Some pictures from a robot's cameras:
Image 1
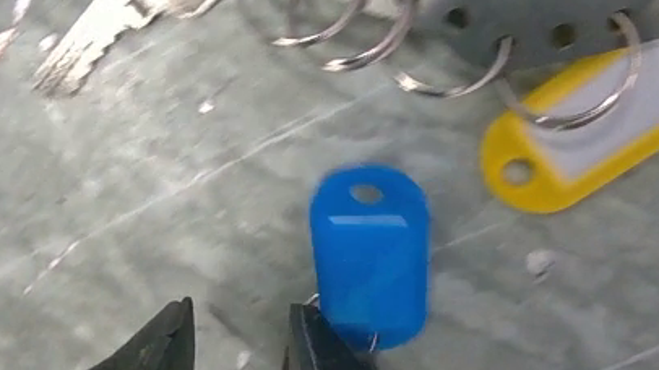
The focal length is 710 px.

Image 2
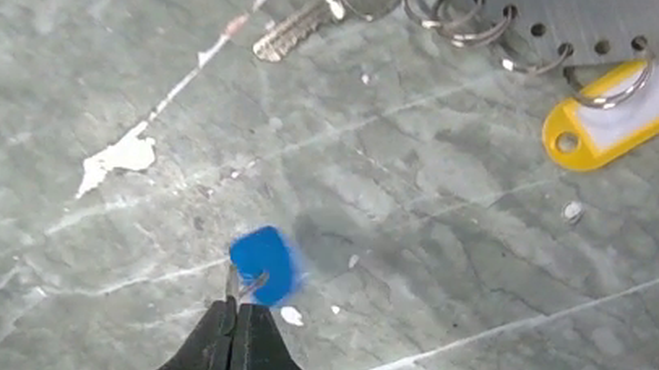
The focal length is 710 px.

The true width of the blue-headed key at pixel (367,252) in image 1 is 0.02 m.
